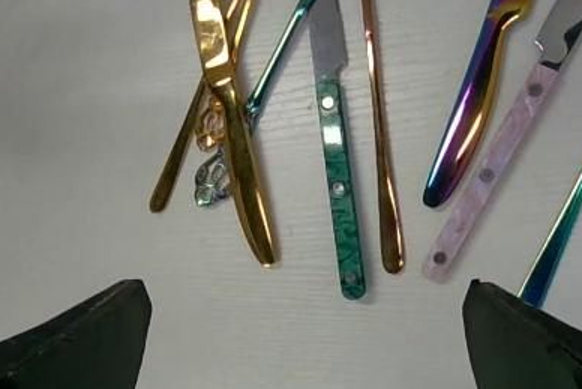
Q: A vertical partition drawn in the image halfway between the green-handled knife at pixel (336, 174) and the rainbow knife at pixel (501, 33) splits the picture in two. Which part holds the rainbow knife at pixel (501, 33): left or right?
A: Right
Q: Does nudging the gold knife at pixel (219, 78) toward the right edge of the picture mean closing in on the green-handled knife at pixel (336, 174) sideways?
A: Yes
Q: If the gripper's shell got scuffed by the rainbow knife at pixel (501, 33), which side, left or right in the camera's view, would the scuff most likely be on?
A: Right
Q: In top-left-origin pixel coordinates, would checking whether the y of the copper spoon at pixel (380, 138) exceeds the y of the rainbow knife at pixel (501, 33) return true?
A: Yes
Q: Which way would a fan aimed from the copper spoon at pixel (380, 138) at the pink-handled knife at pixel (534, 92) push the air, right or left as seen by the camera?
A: Right
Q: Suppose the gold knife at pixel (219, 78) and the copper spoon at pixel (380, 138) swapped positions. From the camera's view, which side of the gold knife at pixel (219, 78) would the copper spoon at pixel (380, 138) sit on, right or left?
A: Left
